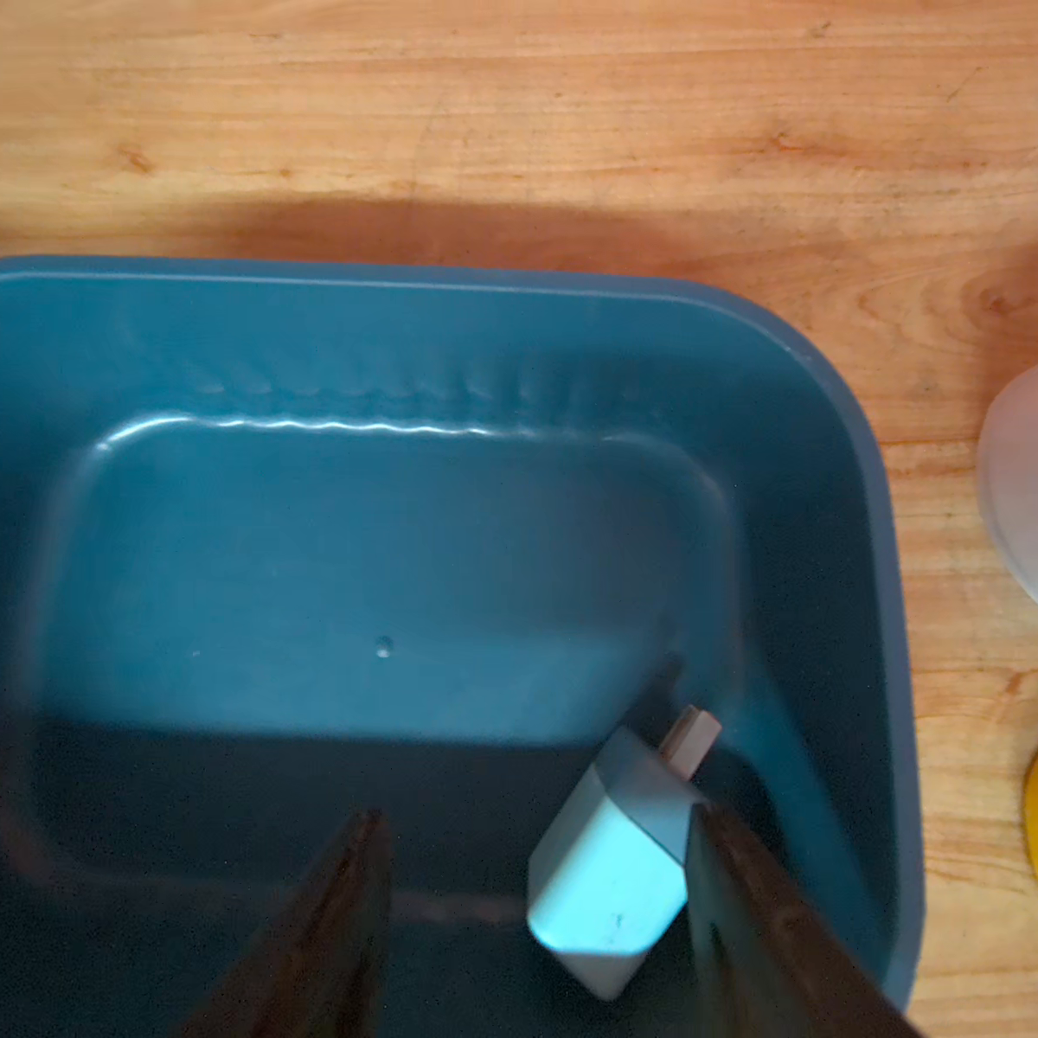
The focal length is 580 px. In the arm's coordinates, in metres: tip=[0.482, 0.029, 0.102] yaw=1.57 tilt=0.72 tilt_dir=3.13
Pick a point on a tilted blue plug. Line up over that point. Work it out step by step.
Tilted blue plug: at (612, 891)
Where the gripper would land: (538, 761)
Gap right in the image ≈ 0.017 m
Gap up in the image ≈ -0.020 m
Image right, in the arm's axes = (cos(yaw), sin(yaw)) = (cos(1.57), sin(1.57)) = (0.001, 1.000)
Image up, in the arm's axes = (-sin(yaw), cos(yaw)) = (-1.000, 0.001)
Move = gap right × image right + gap up × image up = 0.017 × (0.001, 1.000) + (-0.020) × (-1.000, 0.001) = (0.020, 0.017) m
Goal = tip + move = (0.482, 0.029) + (0.020, 0.017) = (0.502, 0.046) m
Length of the move = √(0.020² + 0.017²) = 0.026 m
Already lined up (within 0.02 m)? 0.026 ≥ 0.02, so no
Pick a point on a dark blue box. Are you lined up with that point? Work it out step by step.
Dark blue box: at (355, 340)
Where the gripper would land: (538, 761)
Gap right in the image ≈ -0.050 m
Gap up in the image ≈ 0.103 m
Image right, in the arm's axes = (cos(yaw), sin(yaw)) = (cos(1.57), sin(1.57)) = (0.001, 1.000)
Image up, in the arm's axes = (-sin(yaw), cos(yaw)) = (-1.000, 0.001)
Move = gap right × image right + gap up × image up = -0.050 × (0.001, 1.000) + 0.103 × (-1.000, 0.001) = (-0.103, -0.050) m
Goal = tip + move = (0.482, 0.029) + (-0.103, -0.050) = (0.379, -0.021) m
Length of the move = √((-0.103)² + (-0.050)²) = 0.114 m
Lined up (within 0.02 m)? 0.114 ≥ 0.02, so no
